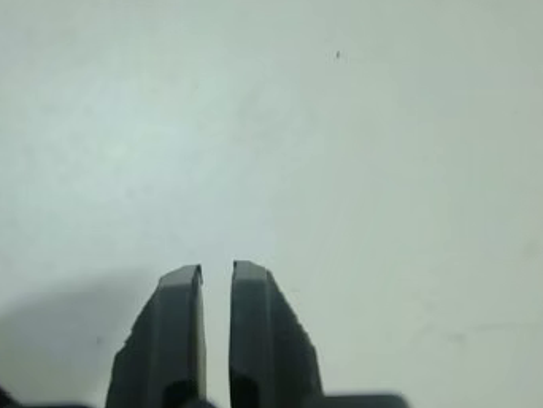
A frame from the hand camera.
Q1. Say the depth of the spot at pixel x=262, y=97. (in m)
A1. 0.165 meters

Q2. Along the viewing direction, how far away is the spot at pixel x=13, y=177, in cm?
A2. 11.0 centimeters

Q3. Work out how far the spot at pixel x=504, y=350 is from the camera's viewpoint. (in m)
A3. 0.290 meters

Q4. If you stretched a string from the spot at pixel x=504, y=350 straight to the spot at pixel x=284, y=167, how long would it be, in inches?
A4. 8.1 inches

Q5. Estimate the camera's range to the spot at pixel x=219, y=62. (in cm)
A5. 15.4 centimeters

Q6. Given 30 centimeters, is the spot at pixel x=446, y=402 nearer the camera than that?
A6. Yes

